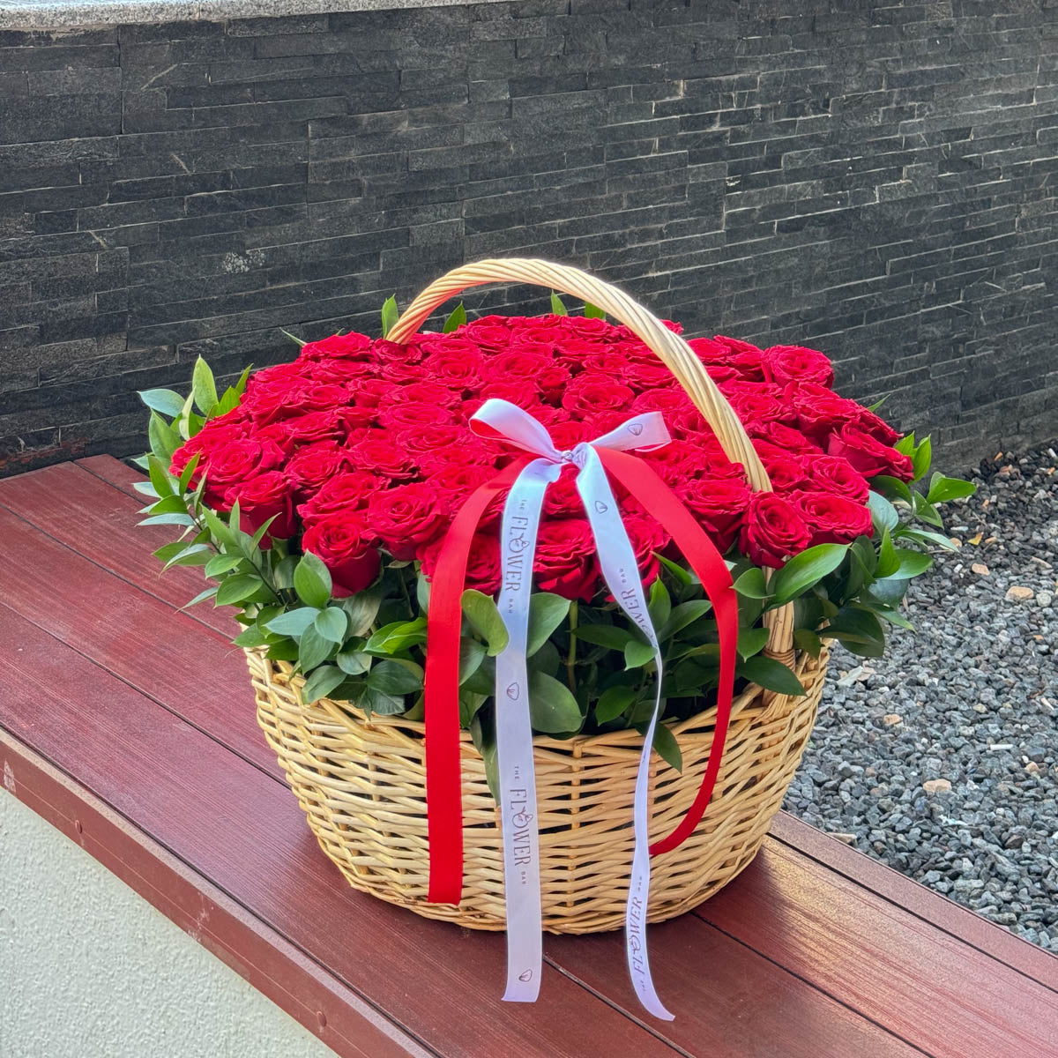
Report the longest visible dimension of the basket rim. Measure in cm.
40
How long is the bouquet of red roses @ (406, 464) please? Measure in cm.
59
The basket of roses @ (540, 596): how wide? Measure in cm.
55
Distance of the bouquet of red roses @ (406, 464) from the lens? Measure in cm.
147
